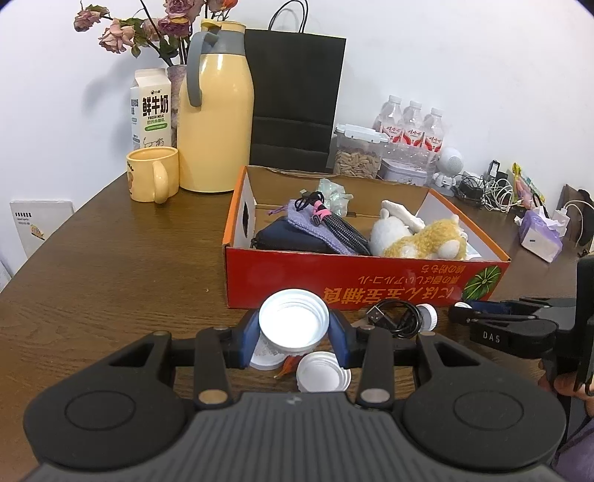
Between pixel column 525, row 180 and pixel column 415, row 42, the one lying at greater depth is pixel column 525, row 180.
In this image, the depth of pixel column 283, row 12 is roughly 48.7 cm.
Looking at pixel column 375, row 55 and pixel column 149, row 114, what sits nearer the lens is pixel column 149, row 114.
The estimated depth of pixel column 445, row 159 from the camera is 64.7 cm.
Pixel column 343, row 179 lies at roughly 42.6 cm from the camera.
